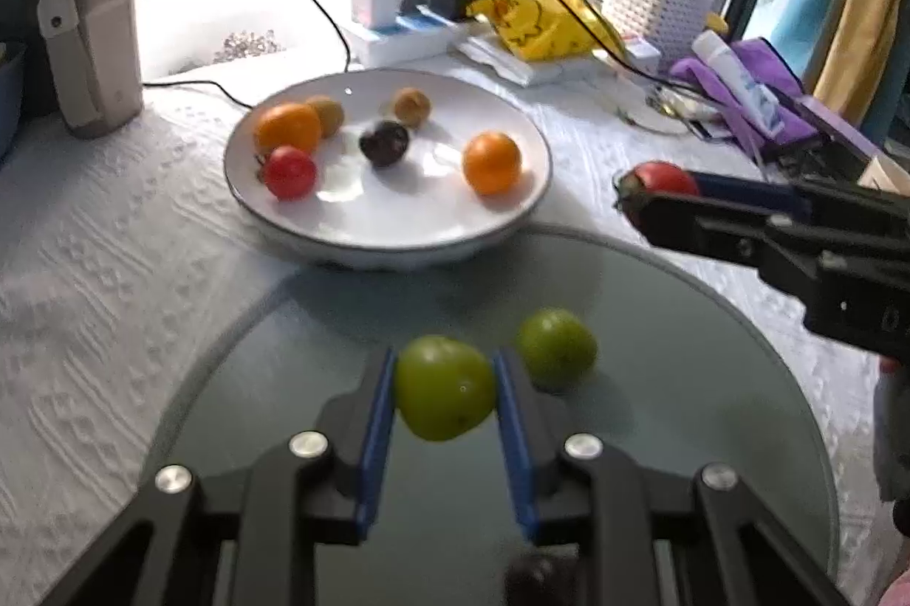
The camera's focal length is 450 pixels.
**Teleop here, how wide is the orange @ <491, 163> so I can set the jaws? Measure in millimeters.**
31

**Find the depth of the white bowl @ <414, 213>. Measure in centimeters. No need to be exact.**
23

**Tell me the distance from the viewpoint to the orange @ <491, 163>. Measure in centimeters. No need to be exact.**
23

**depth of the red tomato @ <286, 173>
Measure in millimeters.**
211

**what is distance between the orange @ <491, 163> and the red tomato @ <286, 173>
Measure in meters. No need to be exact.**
0.10

